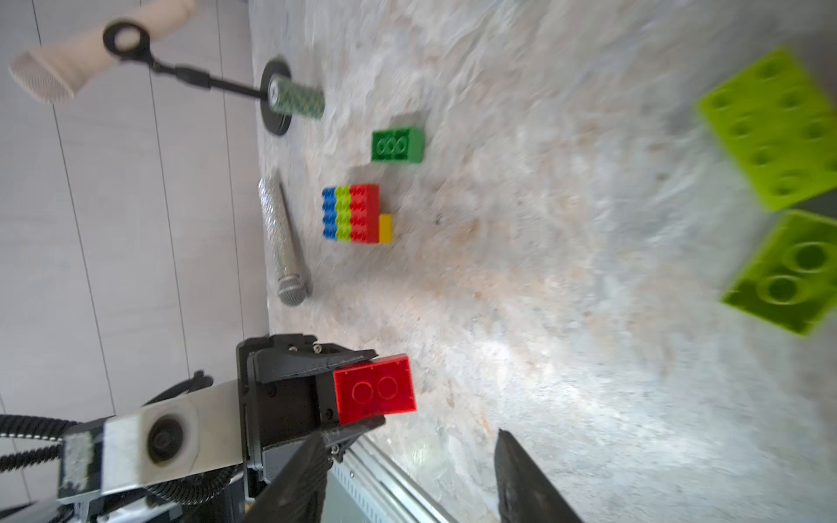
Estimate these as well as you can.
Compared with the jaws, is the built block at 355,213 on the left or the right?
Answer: Left.
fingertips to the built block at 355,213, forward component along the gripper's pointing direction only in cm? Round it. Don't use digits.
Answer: Twenty-nine centimetres.
